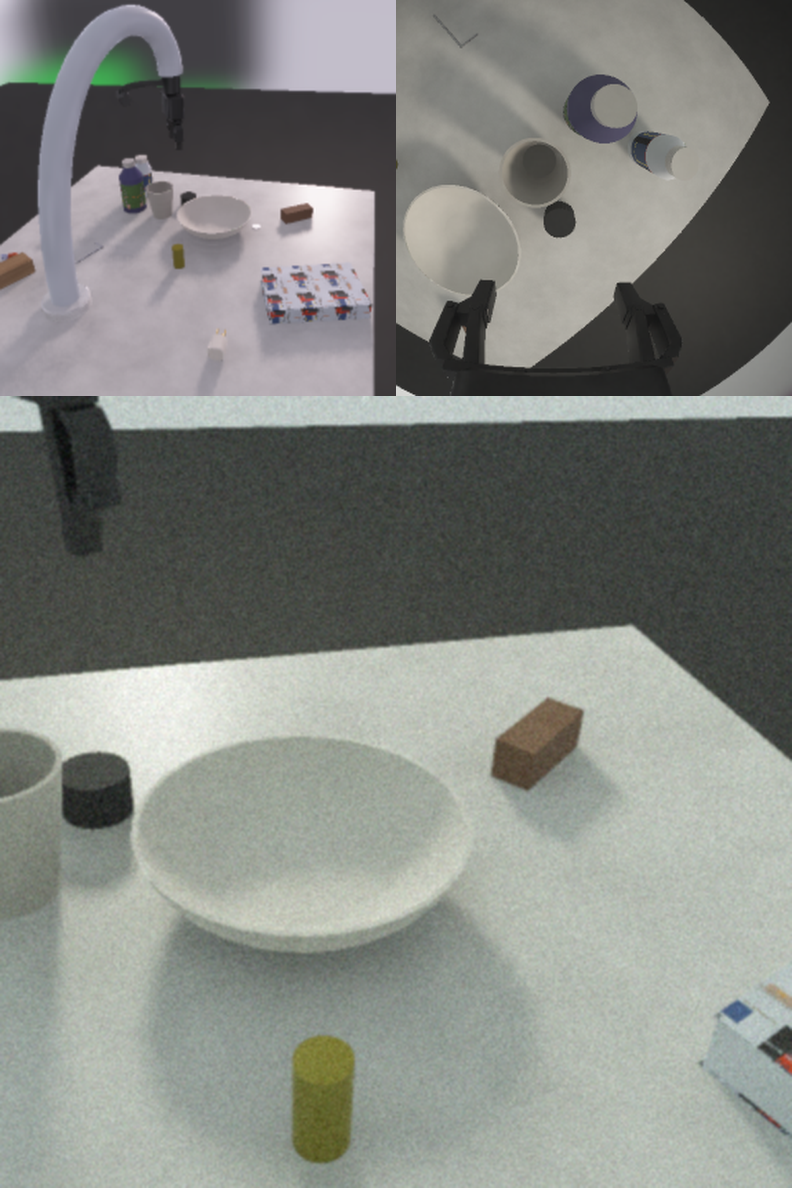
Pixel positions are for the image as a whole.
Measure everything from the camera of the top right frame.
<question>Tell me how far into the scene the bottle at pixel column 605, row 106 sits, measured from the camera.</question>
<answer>around 14.6 centimetres</answer>
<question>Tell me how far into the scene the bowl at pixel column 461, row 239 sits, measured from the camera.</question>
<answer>around 29.1 centimetres</answer>
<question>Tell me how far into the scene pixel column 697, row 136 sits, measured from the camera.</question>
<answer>around 30.2 centimetres</answer>
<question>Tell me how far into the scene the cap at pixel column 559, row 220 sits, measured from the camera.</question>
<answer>around 28.0 centimetres</answer>
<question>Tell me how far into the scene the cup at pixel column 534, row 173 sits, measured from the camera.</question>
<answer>around 28.0 centimetres</answer>
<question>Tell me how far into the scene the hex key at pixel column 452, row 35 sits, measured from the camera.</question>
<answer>around 20.4 centimetres</answer>
